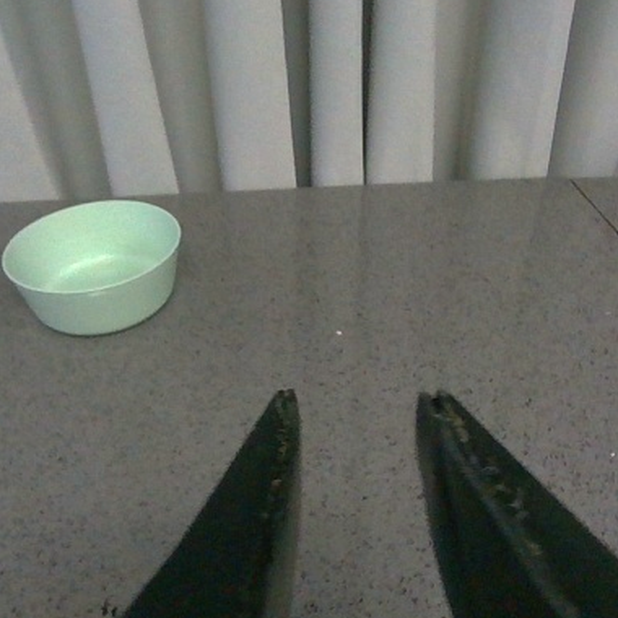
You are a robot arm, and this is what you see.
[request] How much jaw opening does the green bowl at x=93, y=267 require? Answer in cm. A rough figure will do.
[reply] 12 centimetres.
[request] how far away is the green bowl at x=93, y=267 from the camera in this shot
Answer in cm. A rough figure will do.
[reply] 49 centimetres.
